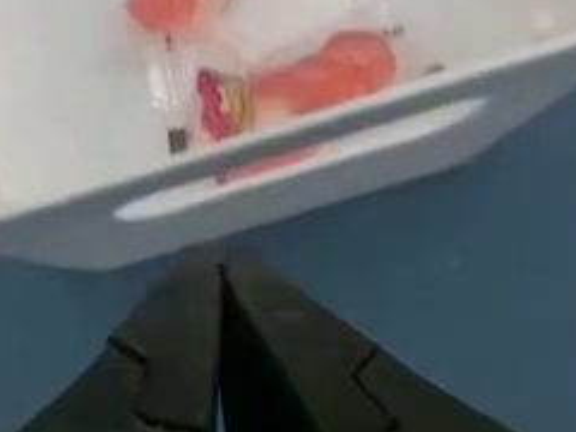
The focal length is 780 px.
If I'm looking through this camera, how far away is the surface at (169, 145)?
Answer: 16.7 cm.
Checking: how far is the surface at (190, 78) from my camera right now?
Answer: 17.0 cm.
If I'm looking through this camera, how far away is the surface at (34, 121)?
Answer: 16.9 cm.
